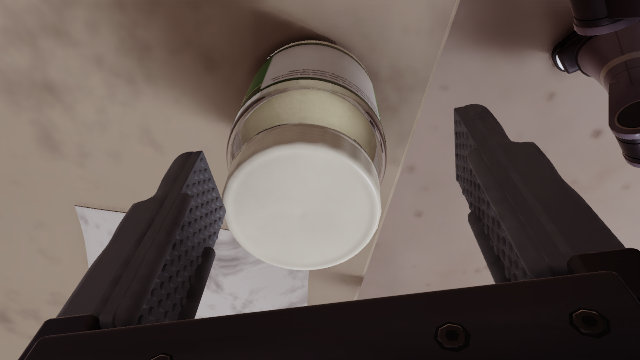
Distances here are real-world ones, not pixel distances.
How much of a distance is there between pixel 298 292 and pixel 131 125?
8.09 inches

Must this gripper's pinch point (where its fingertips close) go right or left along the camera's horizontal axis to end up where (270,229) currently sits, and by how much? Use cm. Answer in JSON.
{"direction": "left", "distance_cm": 2.6}

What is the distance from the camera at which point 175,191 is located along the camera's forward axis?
5.09 inches

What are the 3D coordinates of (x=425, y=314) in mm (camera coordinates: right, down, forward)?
(15, 20, 62)

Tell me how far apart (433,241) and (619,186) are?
2.063ft

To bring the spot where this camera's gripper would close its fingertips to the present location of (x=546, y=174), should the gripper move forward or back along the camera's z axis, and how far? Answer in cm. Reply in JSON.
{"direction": "back", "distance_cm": 5.3}

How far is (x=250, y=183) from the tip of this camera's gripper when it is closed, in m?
0.04

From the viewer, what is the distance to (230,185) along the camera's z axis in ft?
0.58

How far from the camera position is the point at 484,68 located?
1207mm

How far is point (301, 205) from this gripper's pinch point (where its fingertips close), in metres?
0.04

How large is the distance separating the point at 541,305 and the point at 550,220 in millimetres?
32

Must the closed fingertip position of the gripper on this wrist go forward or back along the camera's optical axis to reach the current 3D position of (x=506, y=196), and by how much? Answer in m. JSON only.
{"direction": "back", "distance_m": 0.056}

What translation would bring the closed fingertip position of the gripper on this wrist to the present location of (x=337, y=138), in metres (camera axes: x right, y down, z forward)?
(0.003, -0.011, 0.024)

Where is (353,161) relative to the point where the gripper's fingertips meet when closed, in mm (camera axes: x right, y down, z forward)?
(10, -1, 18)

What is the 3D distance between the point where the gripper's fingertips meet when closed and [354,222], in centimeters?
4.4

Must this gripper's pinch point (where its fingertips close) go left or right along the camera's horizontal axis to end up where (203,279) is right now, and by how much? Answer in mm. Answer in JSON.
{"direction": "left", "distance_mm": 39}

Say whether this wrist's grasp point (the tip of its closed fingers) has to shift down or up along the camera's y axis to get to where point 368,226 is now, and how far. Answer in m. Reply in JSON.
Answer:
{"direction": "down", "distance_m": 0.027}

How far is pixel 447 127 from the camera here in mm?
1309

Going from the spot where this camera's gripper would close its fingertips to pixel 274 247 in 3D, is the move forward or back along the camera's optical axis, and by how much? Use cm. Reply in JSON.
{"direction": "forward", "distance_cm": 4.4}

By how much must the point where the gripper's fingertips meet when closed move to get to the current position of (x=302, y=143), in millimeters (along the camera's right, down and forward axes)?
(-11, -8, 14)
